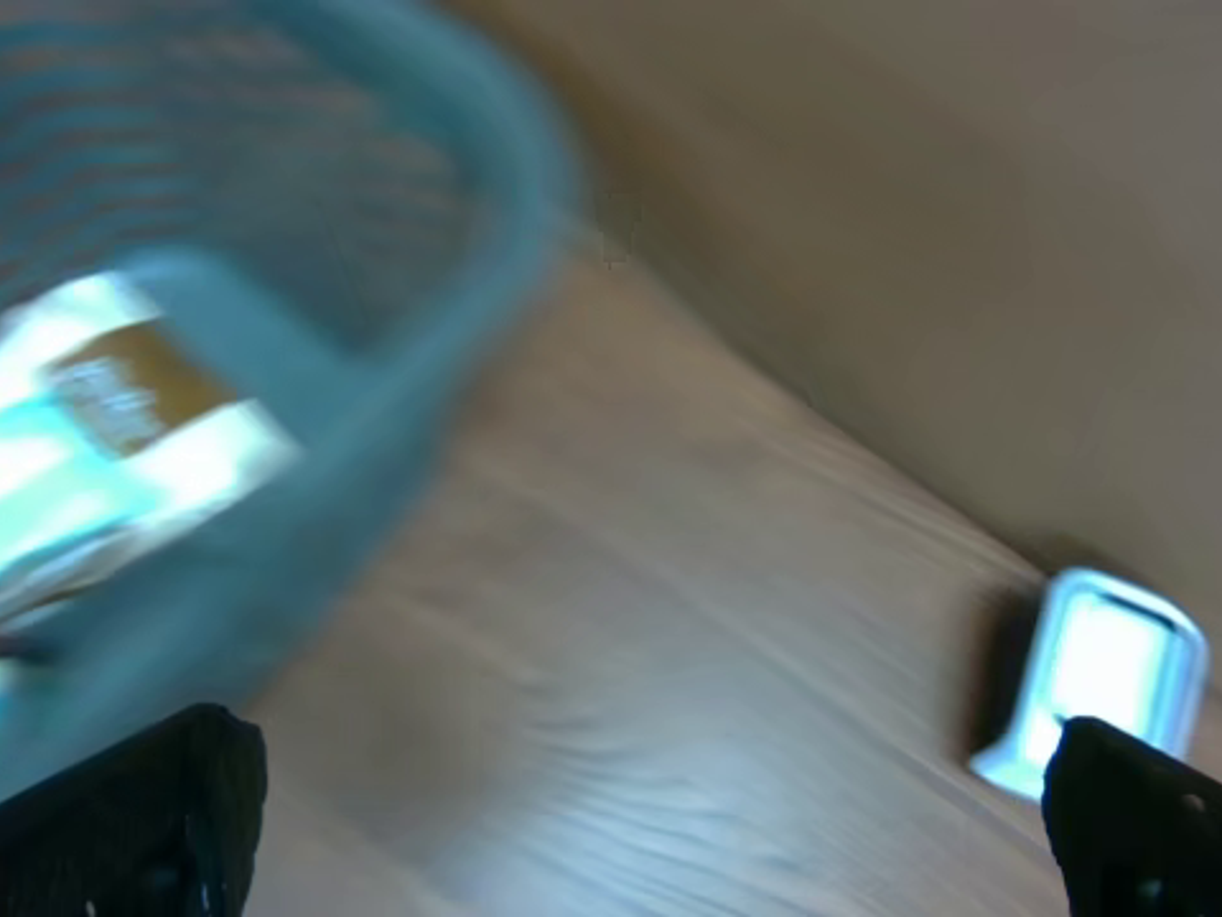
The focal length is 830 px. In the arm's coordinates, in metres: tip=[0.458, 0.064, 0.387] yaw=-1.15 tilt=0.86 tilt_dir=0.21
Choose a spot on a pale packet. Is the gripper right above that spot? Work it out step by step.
Pale packet: at (59, 459)
Going straight down, the gripper lands at: (473, 778)
Gap right in the picture ≈ -0.211 m
Gap up in the picture ≈ 0.140 m
Picture right, in the arm's axes = (cos(yaw), sin(yaw)) = (cos(-1.15), sin(-1.15)) = (0.408, -0.913)
Picture up, in the arm's axes = (-sin(yaw), cos(yaw)) = (0.913, 0.408)
Move = gap right * picture right + gap up * picture up = -0.211 * (0.408, -0.913) + 0.140 * (0.913, 0.408) = (0.042, 0.250) m
New position = tip + move = (0.458, 0.064) + (0.042, 0.250) = (0.500, 0.314) m
Distance to move = sqrt(0.042^2 + 0.250^2) = 0.254 m
Lined up (within 0.02 m)? 0.254 >= 0.02, so no
